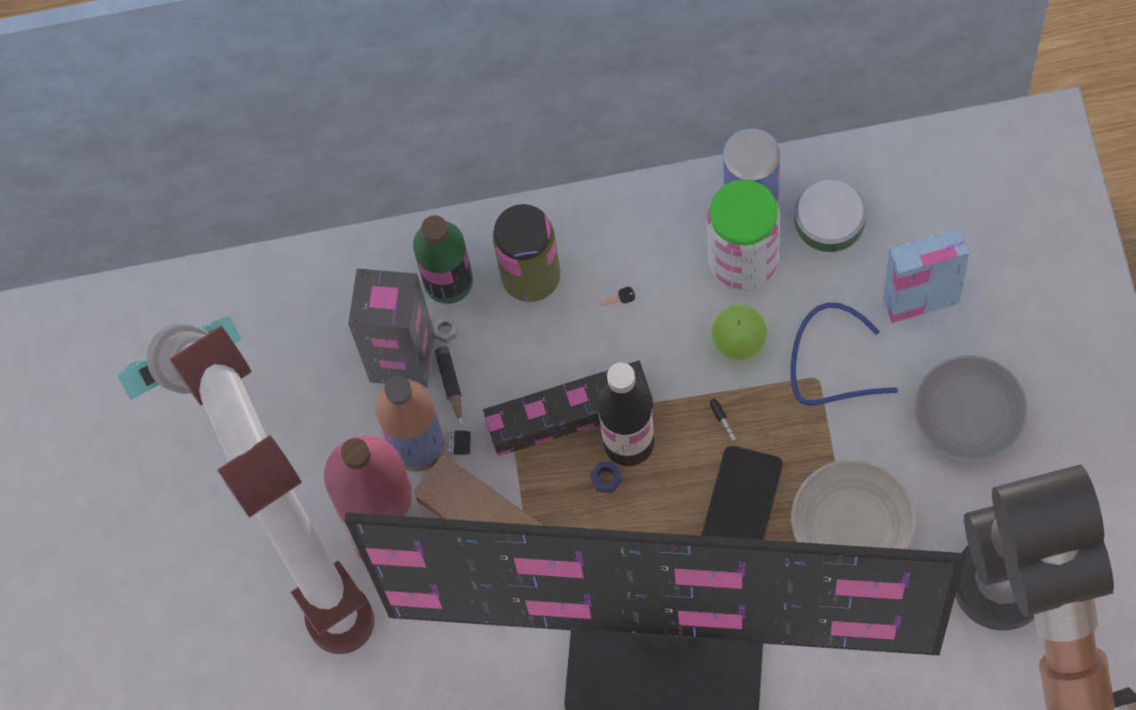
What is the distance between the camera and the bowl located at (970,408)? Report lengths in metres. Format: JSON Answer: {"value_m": 3.30}
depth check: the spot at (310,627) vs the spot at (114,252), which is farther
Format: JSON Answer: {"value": "spot at (114,252)"}
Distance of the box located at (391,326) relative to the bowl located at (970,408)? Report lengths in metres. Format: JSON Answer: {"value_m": 0.69}
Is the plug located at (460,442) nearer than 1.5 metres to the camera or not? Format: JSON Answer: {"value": false}
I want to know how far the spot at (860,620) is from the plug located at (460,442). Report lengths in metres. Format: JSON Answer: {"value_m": 0.58}
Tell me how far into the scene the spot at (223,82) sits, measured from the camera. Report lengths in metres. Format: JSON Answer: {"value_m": 3.38}
